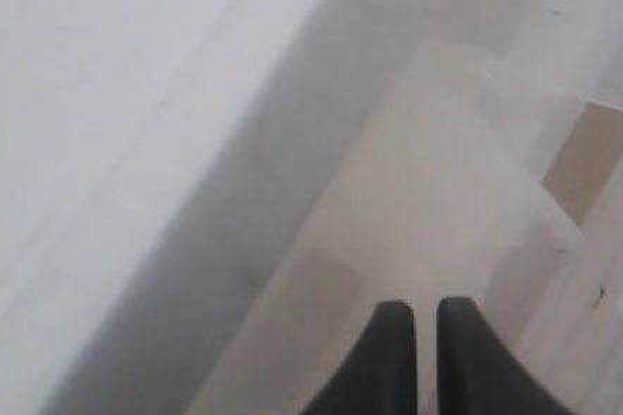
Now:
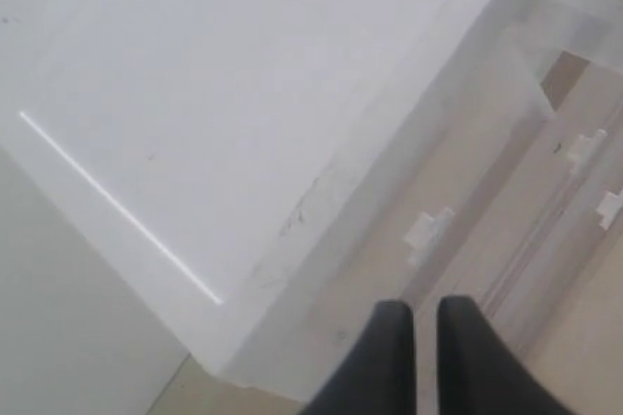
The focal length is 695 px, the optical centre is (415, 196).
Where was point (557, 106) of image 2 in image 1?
[580, 223]
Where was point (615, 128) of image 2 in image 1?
out of view
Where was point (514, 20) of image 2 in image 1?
[449, 40]
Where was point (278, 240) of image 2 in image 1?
out of view
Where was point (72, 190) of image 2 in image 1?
out of view
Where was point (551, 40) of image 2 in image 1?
[556, 87]
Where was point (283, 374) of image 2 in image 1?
out of view
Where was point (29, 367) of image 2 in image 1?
out of view
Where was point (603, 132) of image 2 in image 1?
out of view
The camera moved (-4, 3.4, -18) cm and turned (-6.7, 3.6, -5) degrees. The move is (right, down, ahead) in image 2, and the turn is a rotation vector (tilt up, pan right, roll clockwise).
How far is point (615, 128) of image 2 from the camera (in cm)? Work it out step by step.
In image 1: out of view, so can't triangulate
Depth ≈ 40.2 cm
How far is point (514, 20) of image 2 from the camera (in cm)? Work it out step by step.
In image 1: (449, 40)
Lens distortion: small
Without the rotation = (449, 40) rotated by (6.7, -3.6, 5) degrees = (423, -46)
Shift in x = 423 - 514 = -91 px
Pixels from centre = 423 - 415 = 8 px
Depth = (focal length * move right - pixels from centre * move ahead) / shift = (695 * (-4) - 8 * (-18)) / (-91) = (-2780 - (-144)) / (-91) = -2636 / (-91) = 29.0 cm
